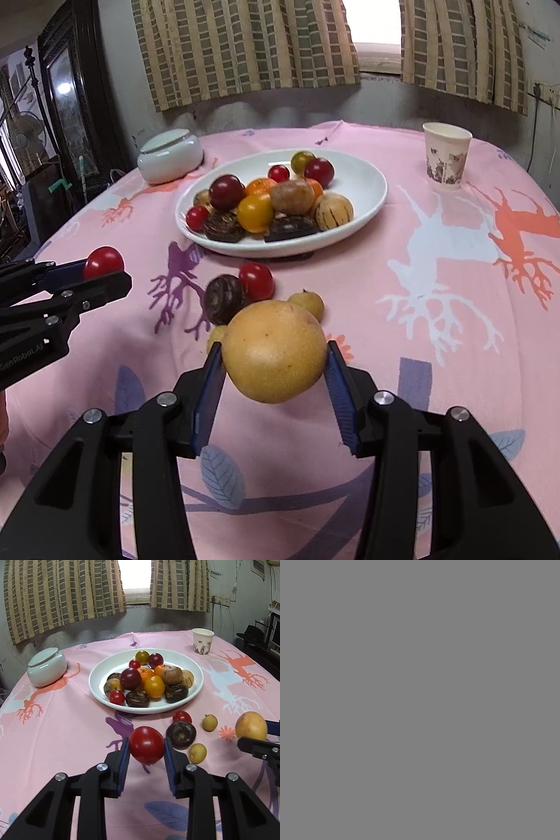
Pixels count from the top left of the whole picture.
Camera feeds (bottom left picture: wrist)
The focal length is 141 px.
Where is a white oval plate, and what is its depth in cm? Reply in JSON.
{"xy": [194, 667], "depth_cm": 31.7}
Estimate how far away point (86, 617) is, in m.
0.663
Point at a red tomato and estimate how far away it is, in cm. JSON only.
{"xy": [146, 745], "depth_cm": 10.2}
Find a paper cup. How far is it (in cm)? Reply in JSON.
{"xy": [202, 641], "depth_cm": 37.1}
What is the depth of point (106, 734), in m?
0.220
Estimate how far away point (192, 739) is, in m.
0.184
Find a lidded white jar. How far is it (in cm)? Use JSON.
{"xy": [46, 667], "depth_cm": 30.7}
